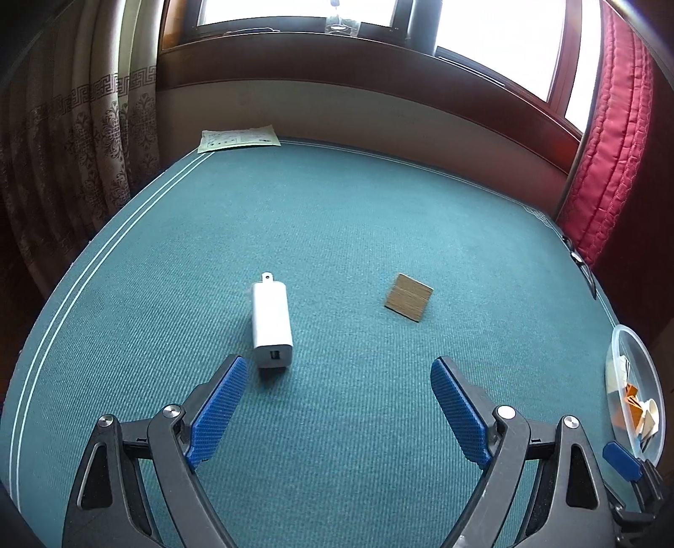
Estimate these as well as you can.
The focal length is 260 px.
If the robot clears objects from left to right in the image, which does it pick first, the wooden wedge or the white charger? Return JSON.
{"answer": "the white charger"}
In this frame rotated by 180 degrees, is the wooden wedge to the left or right of the white charger? Return JSON.
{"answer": "left"}
